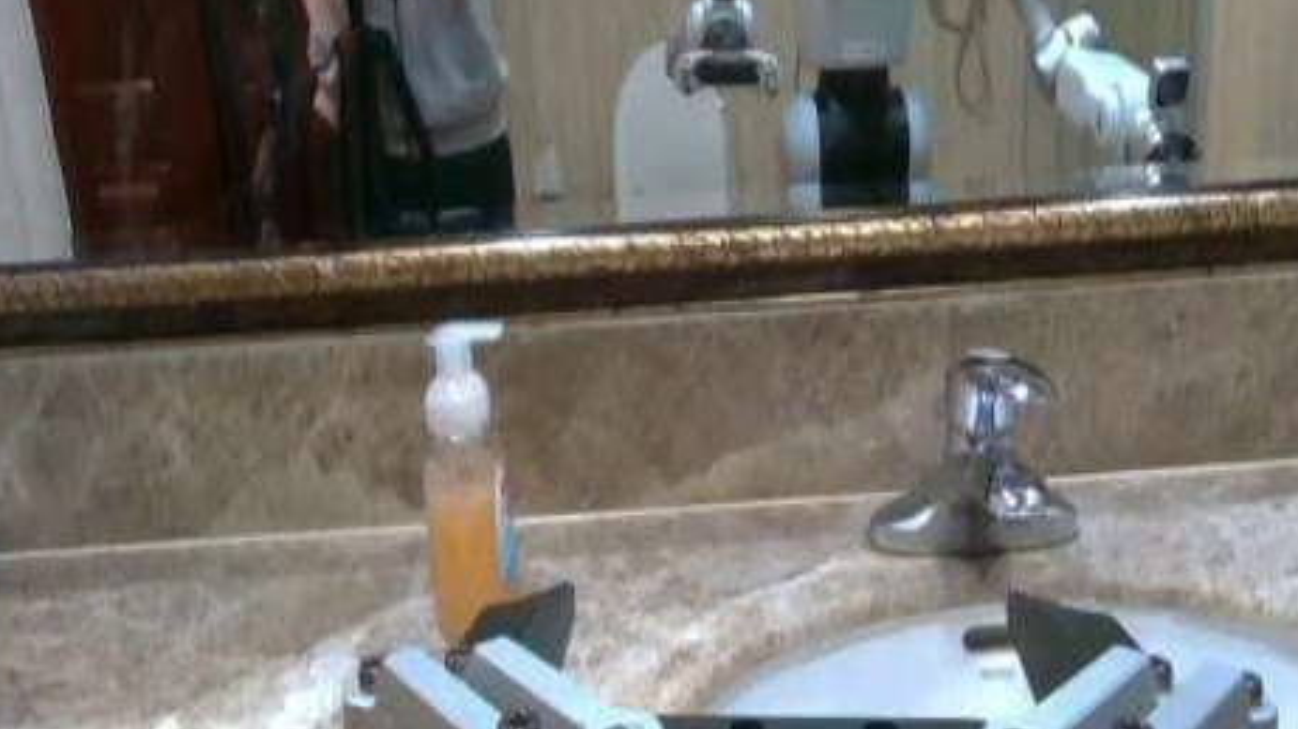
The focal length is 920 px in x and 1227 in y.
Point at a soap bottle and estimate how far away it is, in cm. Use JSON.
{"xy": [474, 561], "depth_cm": 55.9}
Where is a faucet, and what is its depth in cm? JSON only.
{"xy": [981, 499], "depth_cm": 66.0}
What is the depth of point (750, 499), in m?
0.740
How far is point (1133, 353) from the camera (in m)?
0.730
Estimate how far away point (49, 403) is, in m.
0.647
